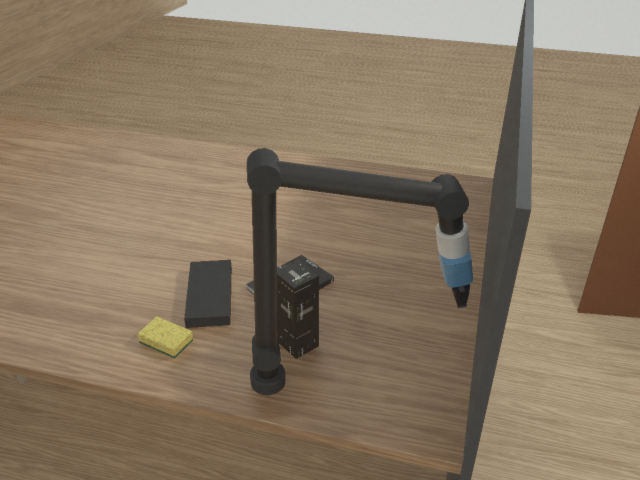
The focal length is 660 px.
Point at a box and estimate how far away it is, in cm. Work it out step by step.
Position in the image: (297, 309)
Opposite edges: (298, 260), (298, 357)
Size in pixels = 357 - 260 = 97 px
Real size ≈ 21.7 cm
Distance = focal length × real size / size in pixels = 660 × 21.7 / 97 = 147.6 cm
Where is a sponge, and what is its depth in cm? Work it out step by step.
Position in the image: (165, 337)
Opposite edges: (159, 351), (171, 323)
Size in pixels = √((171 - 159)² + (351 - 323)²) = 30 px
Real size ≈ 7.1 cm
Distance = focal length × real size / size in pixels = 660 × 7.1 / 30 = 156.2 cm
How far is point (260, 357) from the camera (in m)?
1.289
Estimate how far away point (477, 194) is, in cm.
199.3
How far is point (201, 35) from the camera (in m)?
5.523
